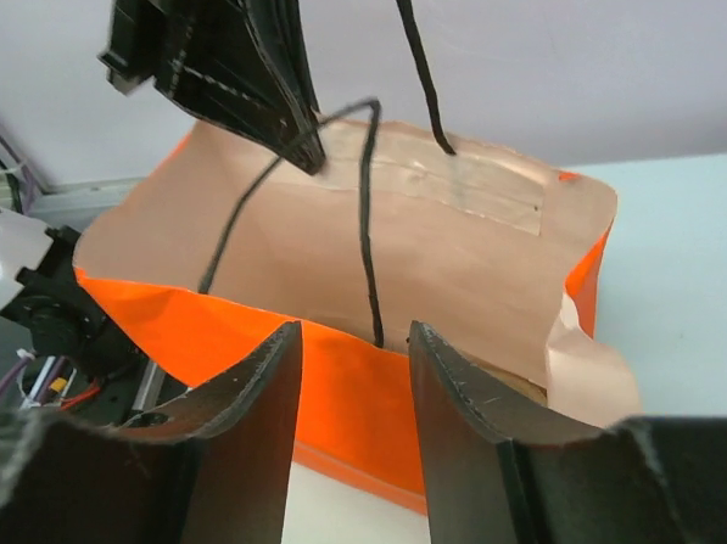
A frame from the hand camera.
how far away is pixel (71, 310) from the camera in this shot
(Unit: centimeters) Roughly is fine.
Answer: about 38 cm
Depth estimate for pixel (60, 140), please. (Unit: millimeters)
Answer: about 656 mm
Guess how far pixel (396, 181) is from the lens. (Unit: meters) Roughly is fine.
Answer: about 0.25 m
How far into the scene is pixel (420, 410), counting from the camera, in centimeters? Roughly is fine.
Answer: about 12 cm
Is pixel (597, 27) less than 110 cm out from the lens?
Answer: yes
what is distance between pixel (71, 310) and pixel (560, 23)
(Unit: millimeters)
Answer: about 567 mm
